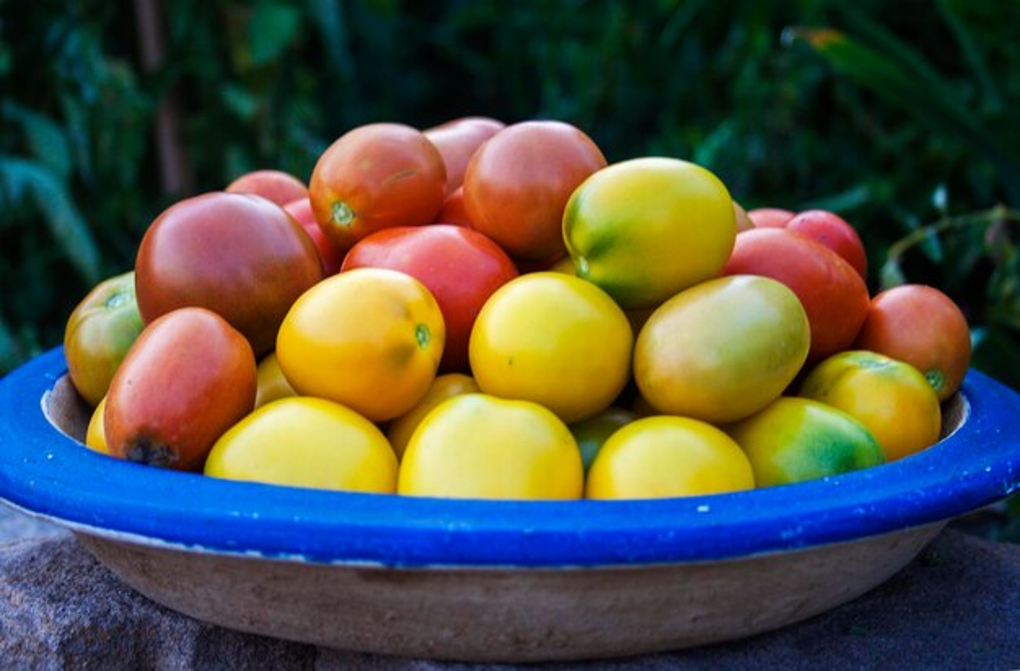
Guess the length of the yellow tomato @ (x=305, y=448).
(A) 3.0 cm (B) 5.8 cm
-> B
Tell me the width of the orange tomato @ (x=364, y=341) in the real world.
(A) 5.6 cm (B) 3.7 cm (C) 1.6 cm (D) 2.5 cm
-> A
How long is the red tomato @ (x=227, y=263)?
(A) 6.6 cm (B) 3.3 cm (C) 1.7 cm (D) 0.8 cm
-> A
distance camera the orange tomato @ (x=364, y=341)
(A) 30.9 cm (B) 16.4 cm (C) 58.0 cm
-> C
Distance, the red tomato @ (x=227, y=263) to the yellow tomato @ (x=305, y=448)?
(A) 19.3 cm (B) 10.0 cm
-> B
